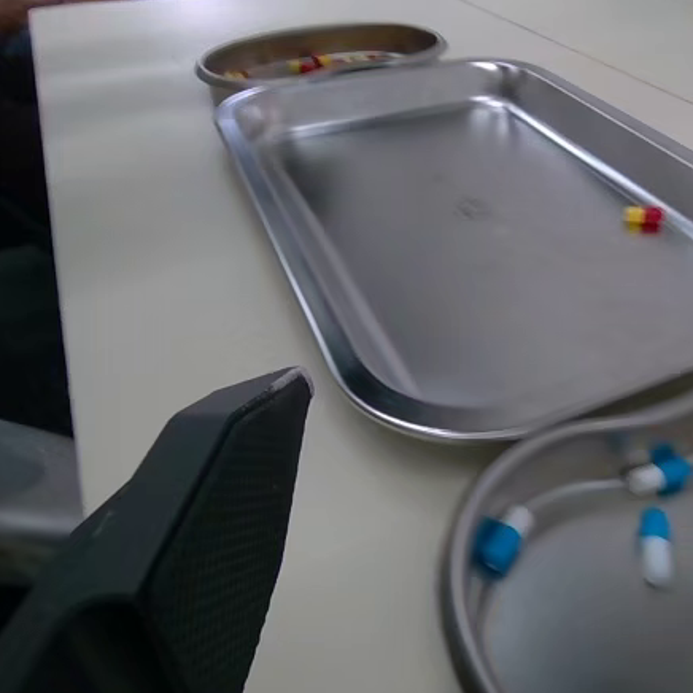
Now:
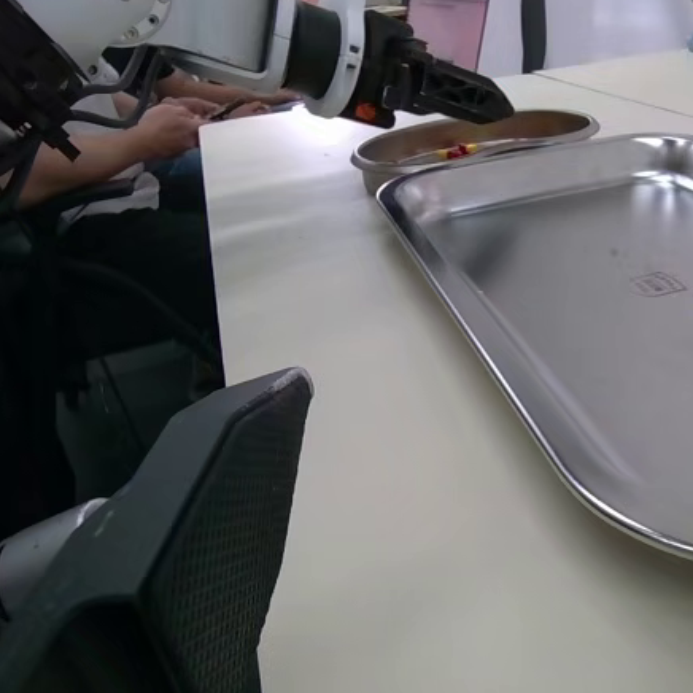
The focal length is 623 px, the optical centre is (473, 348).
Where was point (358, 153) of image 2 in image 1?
[203, 65]
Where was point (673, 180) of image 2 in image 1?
[505, 106]
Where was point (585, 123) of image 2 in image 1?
[433, 40]
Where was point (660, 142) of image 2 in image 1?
[495, 67]
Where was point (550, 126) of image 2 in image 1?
[403, 40]
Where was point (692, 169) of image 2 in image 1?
[522, 96]
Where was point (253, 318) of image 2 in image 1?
[90, 238]
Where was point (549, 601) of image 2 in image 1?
[328, 477]
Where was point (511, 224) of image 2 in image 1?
[352, 145]
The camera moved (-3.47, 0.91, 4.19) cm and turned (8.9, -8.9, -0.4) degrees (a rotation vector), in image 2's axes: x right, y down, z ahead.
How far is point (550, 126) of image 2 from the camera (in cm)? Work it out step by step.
Same point in image 1: (403, 40)
Lens distortion: small
With the camera's turn undone = (403, 40) rotated by (-8.9, 8.9, 0.4) degrees = (503, 154)
Disparity in x = 503 − 550 = -47 px
Pixels from centre = 503 − 473 = 30 px
Depth = (focal length × move right − pixels from centre × move ahead) ÷ disparity = (623 × (-3.47) − 30 × 4.19) ÷ (-47) = (-2161.81 − 125.7) ÷ (-47) = -2287.51 ÷ (-47) = 48.7 cm
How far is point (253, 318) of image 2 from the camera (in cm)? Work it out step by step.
Same point in image 1: (90, 238)
Lens distortion: small
With the camera's turn undone = (90, 238) rotated by (-8.9, 8.9, 0.4) degrees = (217, 339)
Disparity in x = 217 − 253 = -36 px
Pixels from centre = 217 − 473 = -256 px
Depth = (focal length × move right − pixels from centre × move ahead) ÷ disparity = (623 × (-3.47) − (-256) × 4.19) ÷ (-36) = (-2161.81 − (-1072.64)) ÷ (-36) = -1089.17 ÷ (-36) = 30.3 cm
